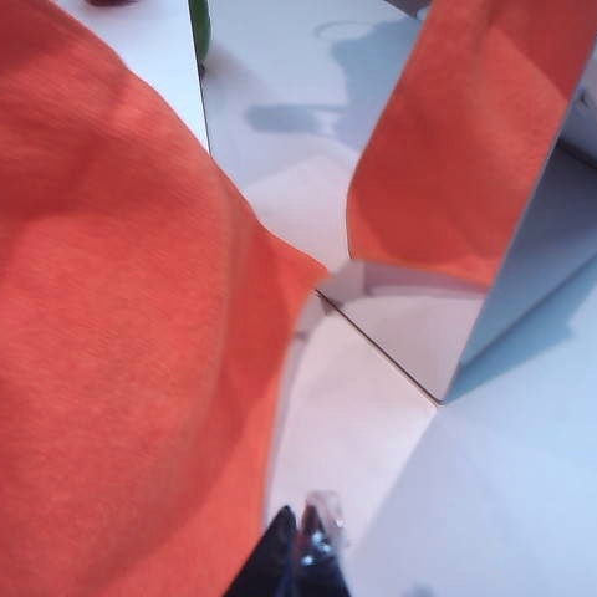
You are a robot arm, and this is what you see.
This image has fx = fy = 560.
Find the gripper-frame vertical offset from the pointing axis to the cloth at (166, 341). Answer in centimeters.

down: 6

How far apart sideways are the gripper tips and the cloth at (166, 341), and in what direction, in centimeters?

left: 7

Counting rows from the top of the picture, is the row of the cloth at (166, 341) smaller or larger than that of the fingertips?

smaller

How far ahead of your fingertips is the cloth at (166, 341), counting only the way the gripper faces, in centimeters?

13

